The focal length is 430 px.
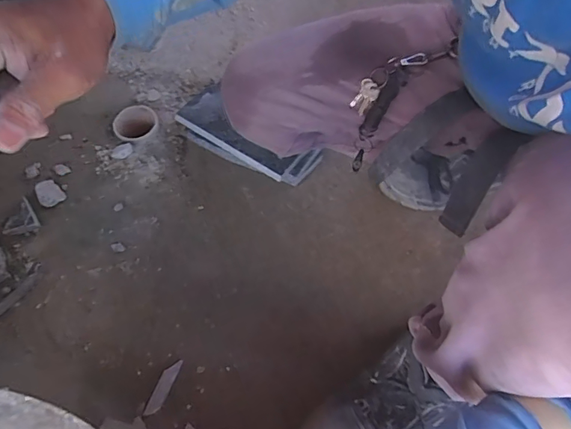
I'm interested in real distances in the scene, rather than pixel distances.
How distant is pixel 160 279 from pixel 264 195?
9.11 inches

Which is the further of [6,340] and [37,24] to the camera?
[6,340]

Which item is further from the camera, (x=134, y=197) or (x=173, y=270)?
(x=134, y=197)

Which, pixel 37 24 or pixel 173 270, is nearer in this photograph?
pixel 37 24

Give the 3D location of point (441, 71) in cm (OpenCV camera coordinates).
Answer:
(18.0, -16.4, 49.3)

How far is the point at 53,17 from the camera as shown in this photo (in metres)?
0.27

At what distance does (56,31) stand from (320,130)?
36.5 centimetres

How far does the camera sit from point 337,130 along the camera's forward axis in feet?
1.89

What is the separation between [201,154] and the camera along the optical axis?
815mm

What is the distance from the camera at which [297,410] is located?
0.57m

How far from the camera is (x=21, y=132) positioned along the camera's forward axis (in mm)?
256

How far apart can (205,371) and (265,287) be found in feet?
0.50

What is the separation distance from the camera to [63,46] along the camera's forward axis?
0.27 m

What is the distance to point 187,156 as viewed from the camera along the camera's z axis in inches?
31.60

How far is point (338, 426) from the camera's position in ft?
1.74

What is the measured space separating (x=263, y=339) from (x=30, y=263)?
1.267ft

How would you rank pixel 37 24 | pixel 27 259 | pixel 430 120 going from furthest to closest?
pixel 27 259 → pixel 430 120 → pixel 37 24

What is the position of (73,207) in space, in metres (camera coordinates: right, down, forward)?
(-0.364, -0.012, 0.734)

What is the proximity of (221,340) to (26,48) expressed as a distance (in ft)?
1.57

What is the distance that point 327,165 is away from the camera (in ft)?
2.66

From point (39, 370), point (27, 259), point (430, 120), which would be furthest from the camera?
point (27, 259)

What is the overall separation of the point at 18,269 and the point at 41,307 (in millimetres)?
77

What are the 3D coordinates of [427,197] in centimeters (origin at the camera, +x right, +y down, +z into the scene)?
(24.7, -2.9, 74.5)
